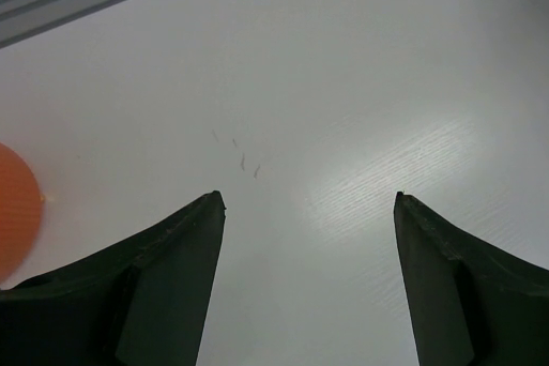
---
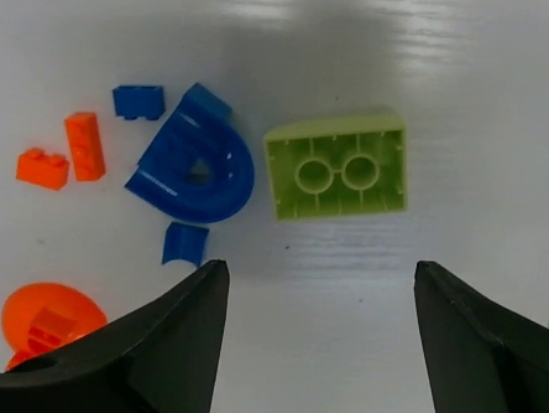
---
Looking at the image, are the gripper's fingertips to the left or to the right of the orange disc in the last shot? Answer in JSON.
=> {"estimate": "right"}
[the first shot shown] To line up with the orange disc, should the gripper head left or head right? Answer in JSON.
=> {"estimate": "left"}
